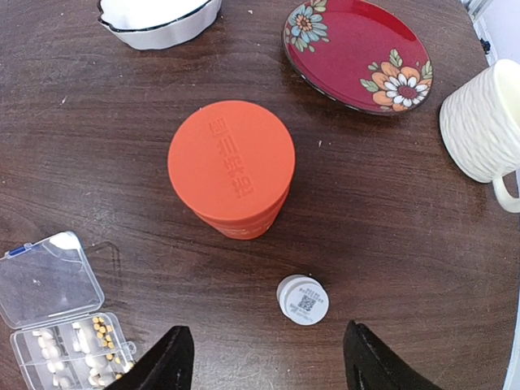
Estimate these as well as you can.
Q1. Estimate the position of the white vial with respect to the gripper's fingertips: three numbers x, y, z in cm, camera axes x right, y down, z forward.
A1. [2.0, 0.6, 5.6]

